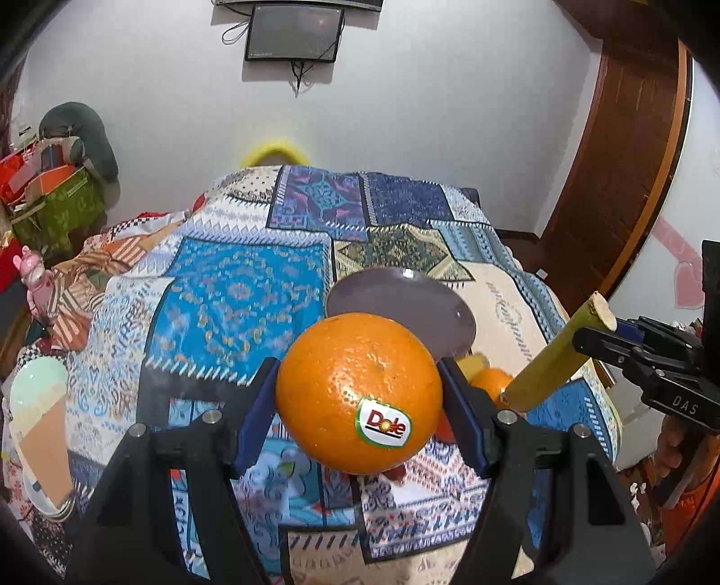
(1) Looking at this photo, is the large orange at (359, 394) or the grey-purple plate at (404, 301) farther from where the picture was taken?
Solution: grey-purple plate
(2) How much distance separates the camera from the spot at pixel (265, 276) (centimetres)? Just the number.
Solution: 37.1
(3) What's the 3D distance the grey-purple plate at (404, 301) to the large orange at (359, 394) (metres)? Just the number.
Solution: 0.307
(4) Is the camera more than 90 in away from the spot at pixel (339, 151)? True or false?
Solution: false
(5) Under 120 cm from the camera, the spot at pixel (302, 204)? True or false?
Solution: true
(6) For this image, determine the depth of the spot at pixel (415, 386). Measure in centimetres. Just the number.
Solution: 8.7
